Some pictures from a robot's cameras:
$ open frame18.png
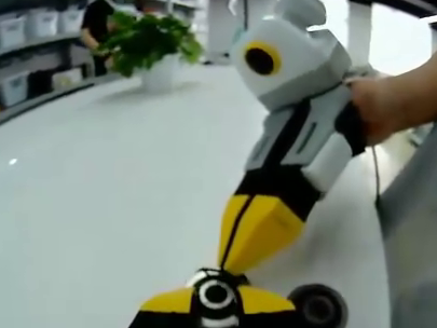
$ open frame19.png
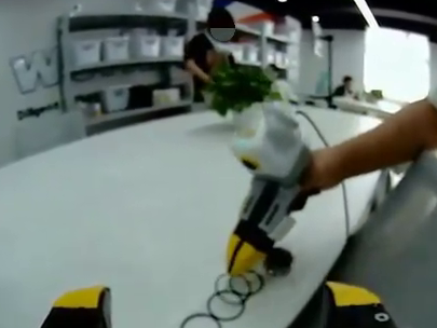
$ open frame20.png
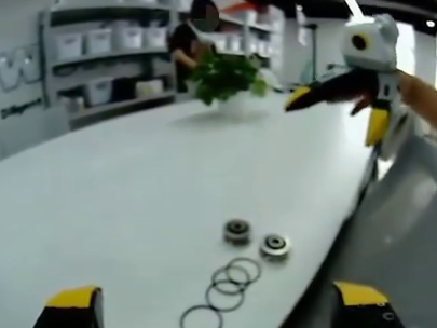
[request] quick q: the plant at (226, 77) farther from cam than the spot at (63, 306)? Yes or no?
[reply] yes
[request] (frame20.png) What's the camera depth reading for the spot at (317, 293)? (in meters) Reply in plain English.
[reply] Relative to the camera, the spot at (317, 293) sits at a depth of 0.240 m.
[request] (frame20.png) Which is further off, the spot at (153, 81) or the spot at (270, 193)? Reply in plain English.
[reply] Comparing how far the spot at (153, 81) and the spot at (270, 193) are from the camera, the farther is the spot at (153, 81).
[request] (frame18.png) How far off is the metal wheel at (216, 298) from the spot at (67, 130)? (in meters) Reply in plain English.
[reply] In the real scene, the spot at (67, 130) and the metal wheel at (216, 298) are separated by 0.512 m, point to point.
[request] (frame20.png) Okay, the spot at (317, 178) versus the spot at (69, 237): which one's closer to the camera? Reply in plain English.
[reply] In the depth comparison of the spot at (317, 178) and the spot at (69, 237), the closer one is the spot at (69, 237).
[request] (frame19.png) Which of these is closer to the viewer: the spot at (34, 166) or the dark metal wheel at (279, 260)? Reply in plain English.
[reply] Of the dark metal wheel at (279, 260) and the spot at (34, 166), the one nearer the lens is the dark metal wheel at (279, 260).
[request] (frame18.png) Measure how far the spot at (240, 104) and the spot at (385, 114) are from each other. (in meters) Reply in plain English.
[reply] The spot at (240, 104) and the spot at (385, 114) sit about 0.443 m from each other.
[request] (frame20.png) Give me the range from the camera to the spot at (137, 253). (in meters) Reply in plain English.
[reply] The camera is separated from the spot at (137, 253) by 0.293 m.
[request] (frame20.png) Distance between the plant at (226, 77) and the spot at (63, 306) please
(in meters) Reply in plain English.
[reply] Between the plant at (226, 77) and the spot at (63, 306), the distance is 0.924 m.
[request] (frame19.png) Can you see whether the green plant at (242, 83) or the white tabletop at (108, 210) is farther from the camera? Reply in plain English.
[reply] Comparing how far the green plant at (242, 83) and the white tabletop at (108, 210) are from the camera, the farther is the green plant.
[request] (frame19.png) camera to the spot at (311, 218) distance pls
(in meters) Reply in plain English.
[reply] From where the picture was taken, the spot at (311, 218) is about 0.393 m away.
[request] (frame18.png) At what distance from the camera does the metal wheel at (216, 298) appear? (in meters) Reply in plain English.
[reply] The camera depth at the metal wheel at (216, 298) is 0.112 m.
